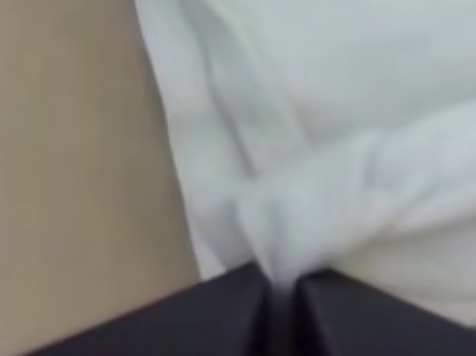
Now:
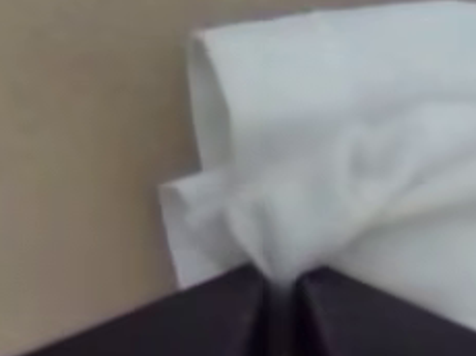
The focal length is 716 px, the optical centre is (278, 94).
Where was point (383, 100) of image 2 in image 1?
out of view
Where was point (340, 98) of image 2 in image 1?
out of view
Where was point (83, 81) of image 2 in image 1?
out of view
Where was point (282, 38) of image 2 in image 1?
out of view
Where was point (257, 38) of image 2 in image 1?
out of view
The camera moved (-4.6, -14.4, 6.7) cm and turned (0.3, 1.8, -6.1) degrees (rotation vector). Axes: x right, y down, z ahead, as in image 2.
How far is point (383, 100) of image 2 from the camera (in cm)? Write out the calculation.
In image 1: out of view, so can't triangulate
Depth by eye ~ 14.4 cm
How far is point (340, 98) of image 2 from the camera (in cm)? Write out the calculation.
In image 1: out of view, so can't triangulate
Depth by eye ~ 14.1 cm
